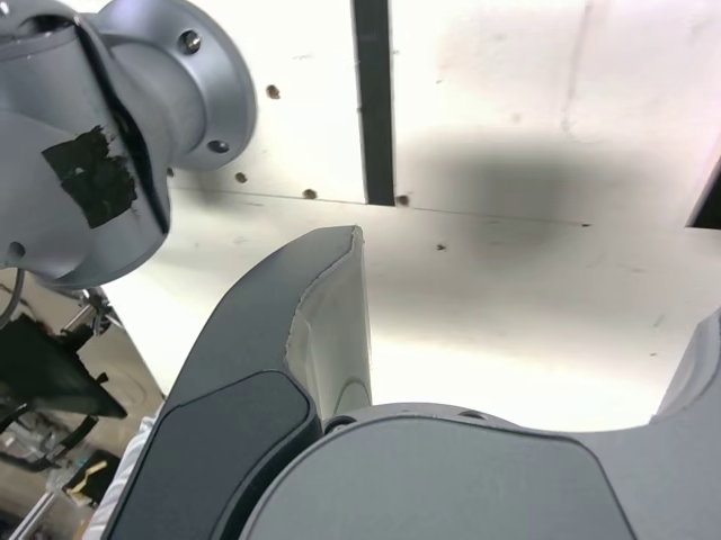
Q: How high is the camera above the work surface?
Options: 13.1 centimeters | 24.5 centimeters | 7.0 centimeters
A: 24.5 centimeters
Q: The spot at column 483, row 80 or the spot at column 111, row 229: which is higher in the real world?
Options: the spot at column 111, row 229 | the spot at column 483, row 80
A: the spot at column 111, row 229
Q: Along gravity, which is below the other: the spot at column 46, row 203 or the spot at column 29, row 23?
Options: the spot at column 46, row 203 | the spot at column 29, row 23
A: the spot at column 29, row 23
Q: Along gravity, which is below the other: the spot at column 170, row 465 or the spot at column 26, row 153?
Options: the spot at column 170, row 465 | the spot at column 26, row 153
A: the spot at column 26, row 153
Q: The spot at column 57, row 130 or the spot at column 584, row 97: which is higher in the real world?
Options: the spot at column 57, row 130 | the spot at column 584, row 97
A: the spot at column 57, row 130
